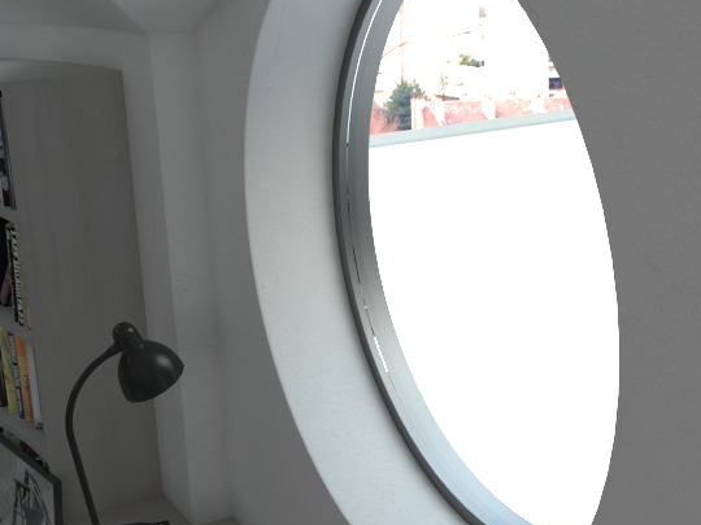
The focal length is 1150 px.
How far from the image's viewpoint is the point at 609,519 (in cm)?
188

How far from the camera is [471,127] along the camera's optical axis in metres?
20.5

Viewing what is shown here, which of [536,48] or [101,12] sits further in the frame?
[536,48]

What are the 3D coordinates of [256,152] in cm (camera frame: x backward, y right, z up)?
(-301, -25, 29)

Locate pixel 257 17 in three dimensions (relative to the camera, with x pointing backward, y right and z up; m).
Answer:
(-2.77, -0.22, 0.59)

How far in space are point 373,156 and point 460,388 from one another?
14.0 ft

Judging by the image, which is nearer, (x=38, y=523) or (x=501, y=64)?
(x=38, y=523)

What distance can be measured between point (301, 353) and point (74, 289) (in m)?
0.79

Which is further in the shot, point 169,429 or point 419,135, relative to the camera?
point 419,135

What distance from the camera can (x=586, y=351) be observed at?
64.9 feet

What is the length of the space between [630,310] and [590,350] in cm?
1848

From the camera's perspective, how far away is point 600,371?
1960 centimetres

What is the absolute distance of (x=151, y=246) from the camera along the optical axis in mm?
3408

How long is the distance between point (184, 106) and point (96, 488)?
1262 mm

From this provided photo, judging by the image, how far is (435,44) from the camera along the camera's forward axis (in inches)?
1147

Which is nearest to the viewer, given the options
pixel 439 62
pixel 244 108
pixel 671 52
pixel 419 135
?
pixel 671 52

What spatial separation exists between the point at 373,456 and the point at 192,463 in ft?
2.36

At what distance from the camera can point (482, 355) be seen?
1962 cm

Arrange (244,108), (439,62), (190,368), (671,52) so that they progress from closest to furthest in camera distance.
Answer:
1. (671,52)
2. (244,108)
3. (190,368)
4. (439,62)

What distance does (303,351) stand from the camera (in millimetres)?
3090

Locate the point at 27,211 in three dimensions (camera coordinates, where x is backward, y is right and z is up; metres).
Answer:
(-3.32, -0.93, 0.15)

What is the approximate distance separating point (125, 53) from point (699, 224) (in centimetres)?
214

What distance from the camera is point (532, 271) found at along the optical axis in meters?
20.7
